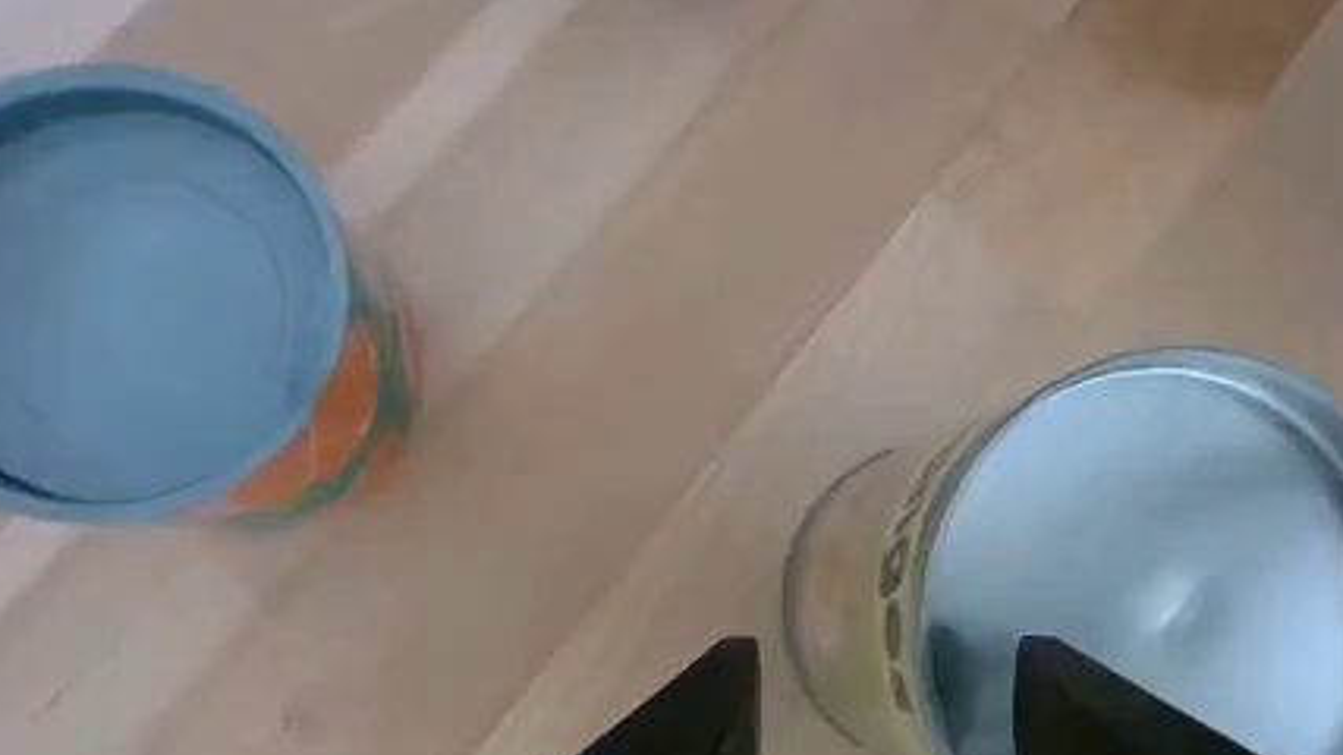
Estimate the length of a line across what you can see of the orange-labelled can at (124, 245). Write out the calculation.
True size ≈ 6.3 cm
Endpoints: (124, 67), (124, 520)
Size in pixels = 520 − 67 = 453 px
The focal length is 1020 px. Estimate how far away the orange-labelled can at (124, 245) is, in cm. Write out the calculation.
Distance from the camera = focal length × true size ÷ size in pixels = 1020 × 6.3 ÷ 453 = 14.2 cm
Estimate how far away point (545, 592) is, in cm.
19.9
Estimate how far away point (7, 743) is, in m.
0.18
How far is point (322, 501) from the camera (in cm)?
17.6
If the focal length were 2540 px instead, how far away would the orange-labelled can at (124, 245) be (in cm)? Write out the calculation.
Distance from the camera = focal length × true size ÷ size in pixels = 2540 × 6.3 ÷ 453 = 35.3 cm
